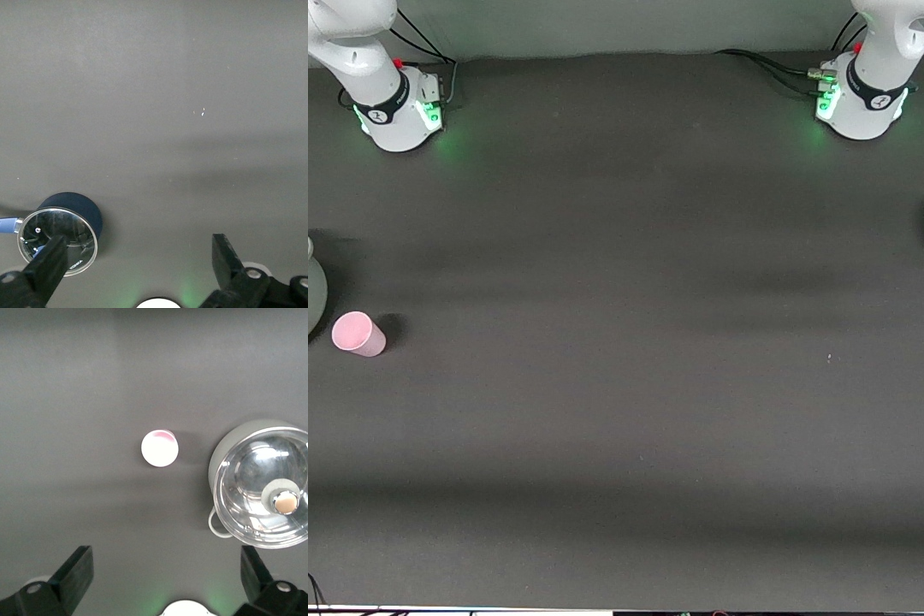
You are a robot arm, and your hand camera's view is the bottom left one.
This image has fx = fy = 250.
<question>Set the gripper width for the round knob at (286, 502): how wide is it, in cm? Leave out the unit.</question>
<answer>4.0</answer>
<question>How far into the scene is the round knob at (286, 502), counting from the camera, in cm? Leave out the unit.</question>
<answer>42.5</answer>
